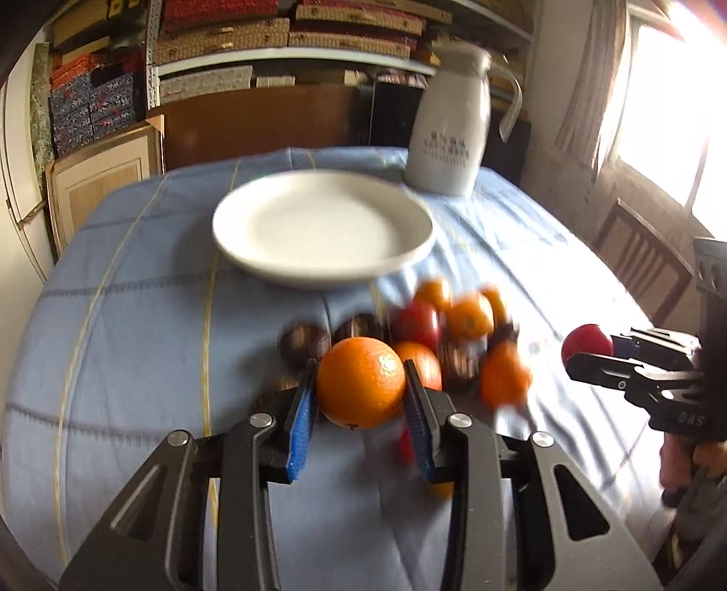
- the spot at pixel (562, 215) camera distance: 120.5 cm
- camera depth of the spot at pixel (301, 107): 92.4 cm
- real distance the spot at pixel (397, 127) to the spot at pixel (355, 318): 113.2 cm
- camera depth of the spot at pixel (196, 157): 87.4 cm
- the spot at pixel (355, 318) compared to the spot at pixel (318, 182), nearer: the spot at pixel (355, 318)
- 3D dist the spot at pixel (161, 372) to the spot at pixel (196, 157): 106.2 cm
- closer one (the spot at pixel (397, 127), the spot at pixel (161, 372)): the spot at pixel (161, 372)
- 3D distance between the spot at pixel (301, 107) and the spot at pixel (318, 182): 82.0 cm
